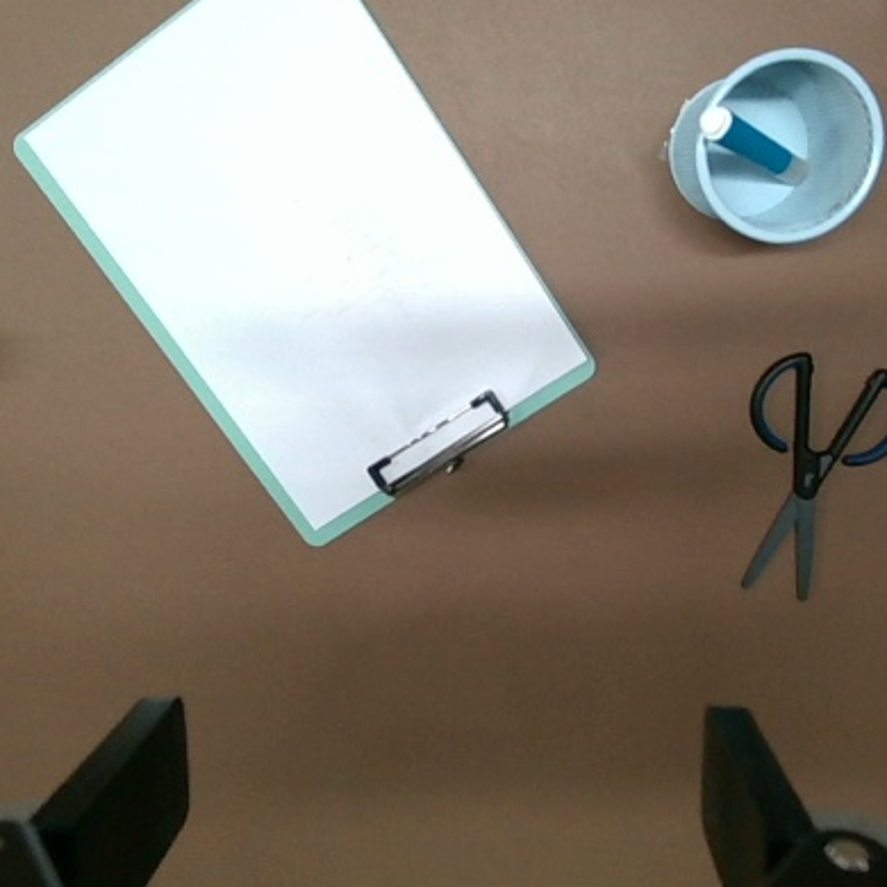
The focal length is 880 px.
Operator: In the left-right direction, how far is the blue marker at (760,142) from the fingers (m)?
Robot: Right: 0.140 meters.
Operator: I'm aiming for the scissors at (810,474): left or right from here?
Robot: Right.
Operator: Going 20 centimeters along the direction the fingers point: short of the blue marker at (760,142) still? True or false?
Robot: True.
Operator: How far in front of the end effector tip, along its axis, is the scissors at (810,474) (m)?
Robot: 0.390 meters.
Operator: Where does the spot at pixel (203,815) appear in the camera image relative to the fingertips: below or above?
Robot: Below.
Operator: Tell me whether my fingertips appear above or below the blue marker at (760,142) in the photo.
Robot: Below.
